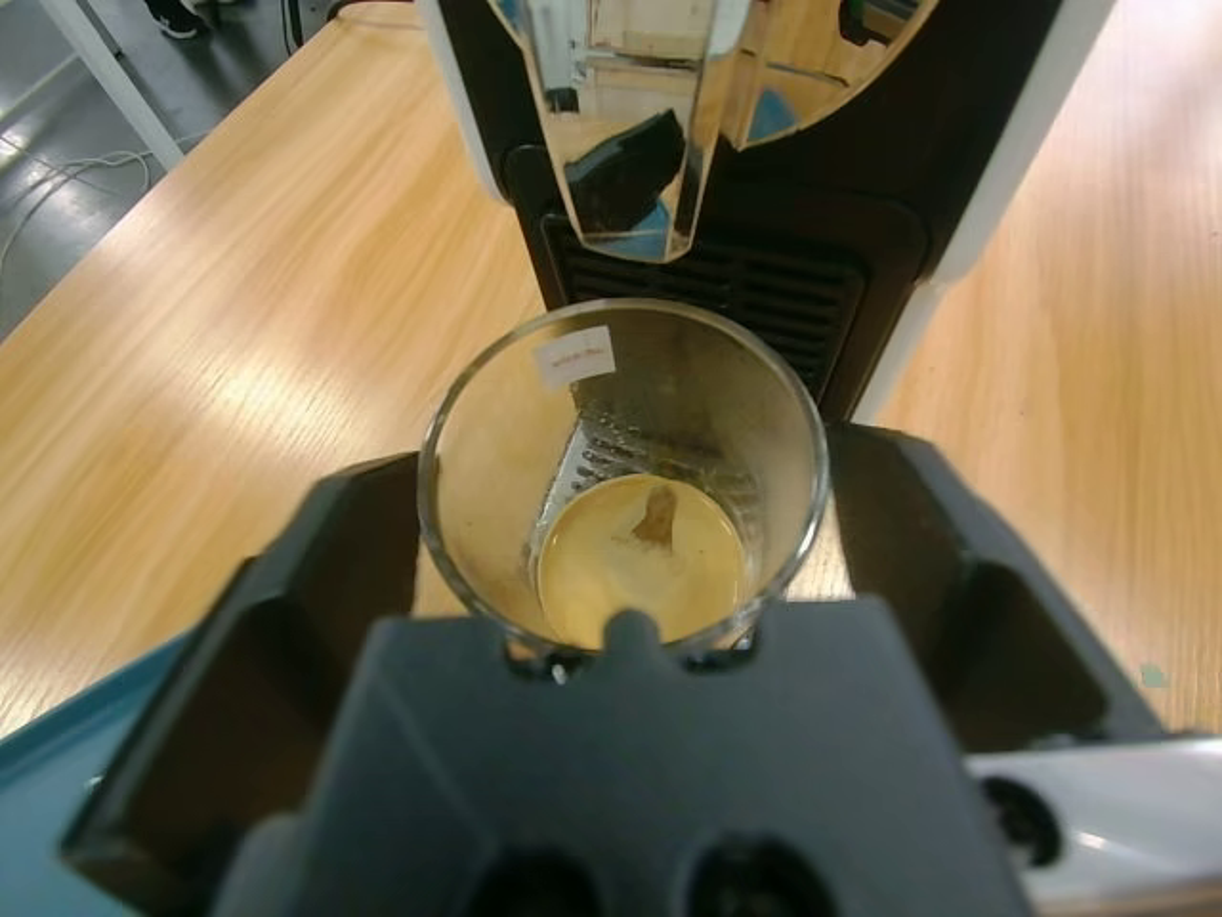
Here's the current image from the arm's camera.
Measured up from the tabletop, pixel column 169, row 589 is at 0.000 m.
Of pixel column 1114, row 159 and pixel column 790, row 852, pixel column 790, row 852 is higher.
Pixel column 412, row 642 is 0.138 m above the tabletop.
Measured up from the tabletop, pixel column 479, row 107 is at 0.134 m.
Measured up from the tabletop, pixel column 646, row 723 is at 0.142 m.
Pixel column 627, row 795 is 0.144 m above the tabletop.
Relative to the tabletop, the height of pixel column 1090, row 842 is 0.140 m.
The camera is 0.194 m above the tabletop.
